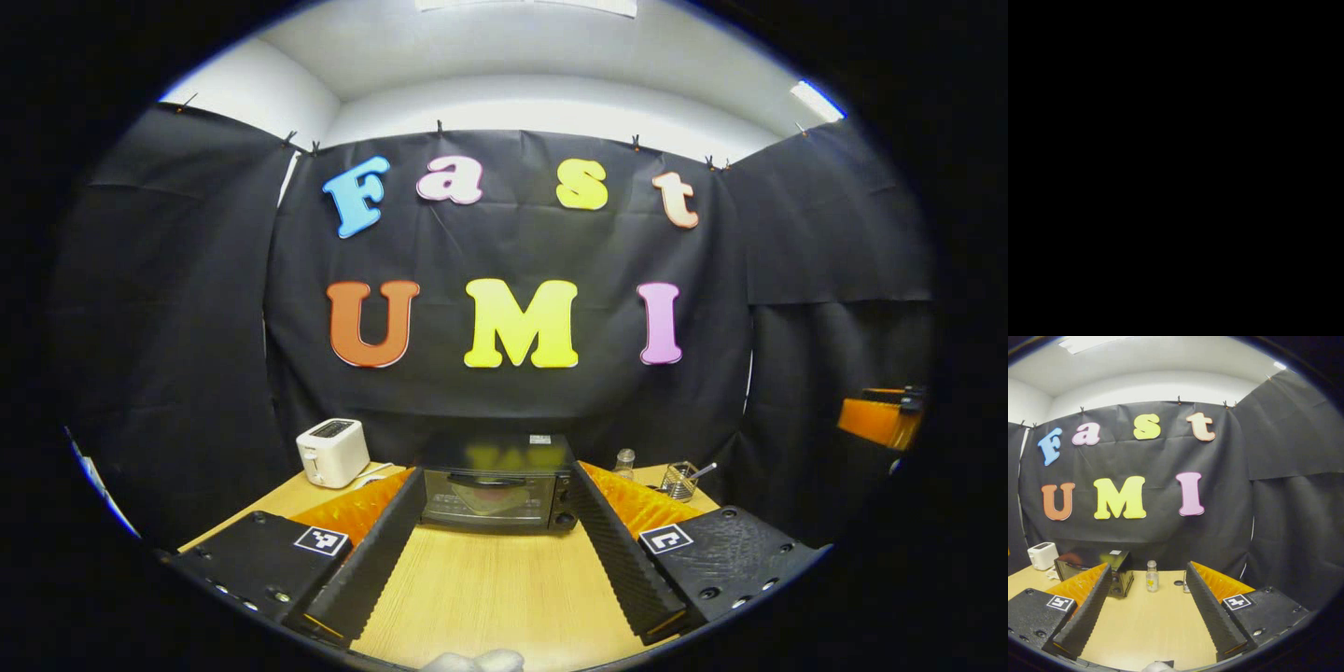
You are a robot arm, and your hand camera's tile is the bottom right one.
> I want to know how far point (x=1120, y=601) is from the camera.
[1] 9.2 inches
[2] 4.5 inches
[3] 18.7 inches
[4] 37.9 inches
3
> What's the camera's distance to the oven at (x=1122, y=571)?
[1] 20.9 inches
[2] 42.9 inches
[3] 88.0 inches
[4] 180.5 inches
1
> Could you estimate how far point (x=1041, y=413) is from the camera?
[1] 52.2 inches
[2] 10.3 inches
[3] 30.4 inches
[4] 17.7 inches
3
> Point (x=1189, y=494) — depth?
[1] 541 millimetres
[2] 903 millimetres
2
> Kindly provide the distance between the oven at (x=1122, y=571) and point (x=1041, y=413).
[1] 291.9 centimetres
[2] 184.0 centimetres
2
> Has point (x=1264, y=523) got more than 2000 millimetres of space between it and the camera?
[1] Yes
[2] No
2
